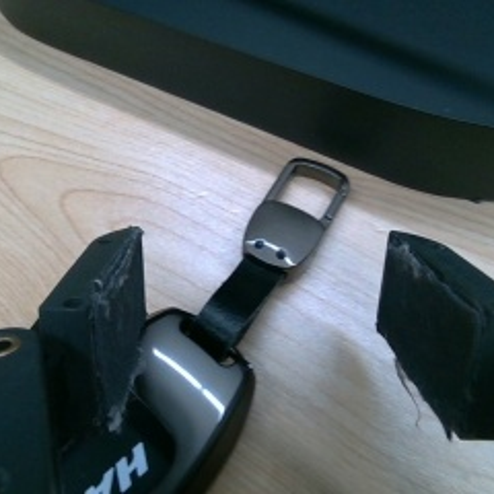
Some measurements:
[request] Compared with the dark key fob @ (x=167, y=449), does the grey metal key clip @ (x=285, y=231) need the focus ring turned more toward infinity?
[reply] Yes
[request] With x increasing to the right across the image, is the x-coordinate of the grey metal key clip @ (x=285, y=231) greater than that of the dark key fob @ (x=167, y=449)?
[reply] Yes
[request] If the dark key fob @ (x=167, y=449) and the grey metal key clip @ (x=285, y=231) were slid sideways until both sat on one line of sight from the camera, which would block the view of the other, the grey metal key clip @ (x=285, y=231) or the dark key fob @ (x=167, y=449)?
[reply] The dark key fob
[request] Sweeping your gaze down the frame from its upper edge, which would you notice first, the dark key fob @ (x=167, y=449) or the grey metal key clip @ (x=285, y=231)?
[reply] The grey metal key clip
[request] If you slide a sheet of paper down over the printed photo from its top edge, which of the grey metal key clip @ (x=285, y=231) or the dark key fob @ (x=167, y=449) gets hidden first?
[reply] The grey metal key clip
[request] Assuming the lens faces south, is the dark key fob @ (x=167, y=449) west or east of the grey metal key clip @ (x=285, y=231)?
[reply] East
